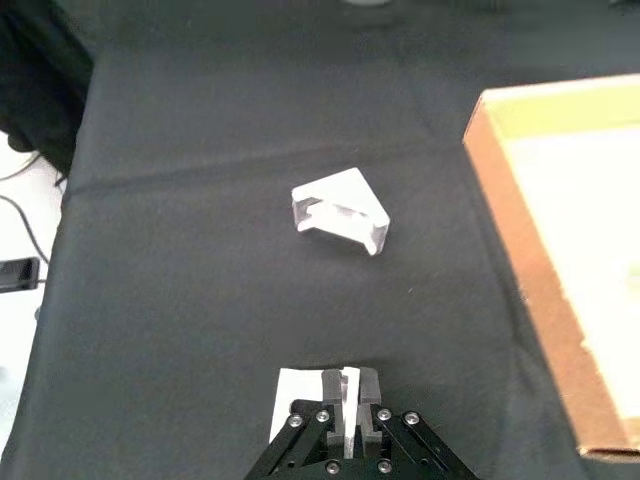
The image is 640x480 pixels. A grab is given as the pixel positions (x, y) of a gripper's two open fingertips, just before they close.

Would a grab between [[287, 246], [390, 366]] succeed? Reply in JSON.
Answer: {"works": false, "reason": "misses"}

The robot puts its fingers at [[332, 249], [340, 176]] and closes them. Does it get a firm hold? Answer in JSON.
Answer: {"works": true}

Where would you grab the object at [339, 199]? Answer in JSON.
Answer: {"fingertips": [[276, 227], [399, 233]]}

